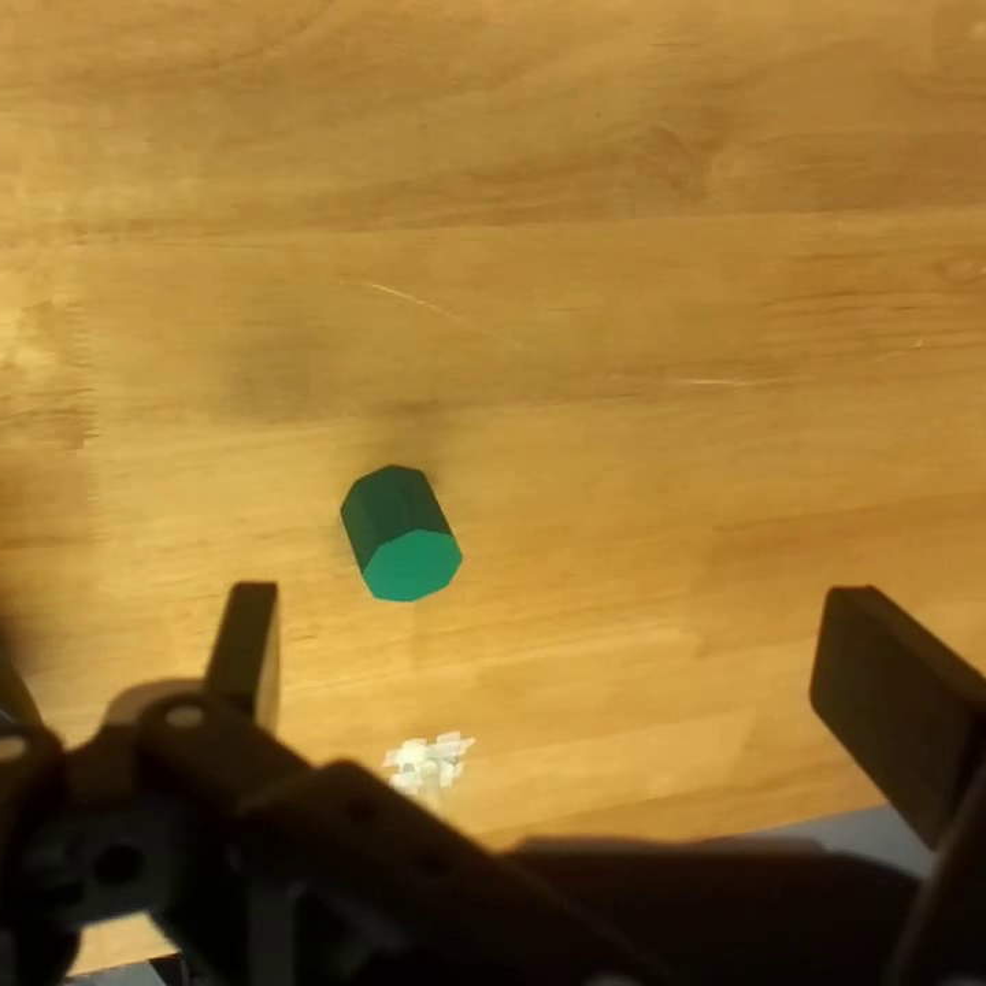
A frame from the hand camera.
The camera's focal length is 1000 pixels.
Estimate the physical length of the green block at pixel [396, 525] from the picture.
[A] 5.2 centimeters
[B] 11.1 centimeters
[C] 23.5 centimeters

A

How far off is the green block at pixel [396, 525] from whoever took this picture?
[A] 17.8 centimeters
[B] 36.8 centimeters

B

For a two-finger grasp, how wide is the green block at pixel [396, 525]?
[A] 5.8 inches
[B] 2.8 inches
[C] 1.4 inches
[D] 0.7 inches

C

